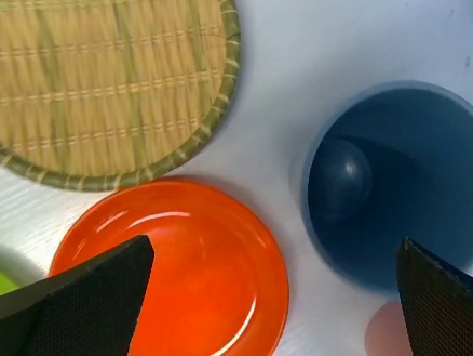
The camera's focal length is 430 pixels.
[request] If an object at the centre and the tan woven plate at (83, 52) were listed from right to left, would the tan woven plate at (83, 52) be listed after or before the centre object?
[reply] after
[request] What sign is the tan woven plate at (83, 52)'s horizontal offset from centre if rightward counts as positive, negative or positive?
[reply] negative
[request] Swinging the camera left or right would put the blue cup closer to the centre of view. Which is it?
[reply] right
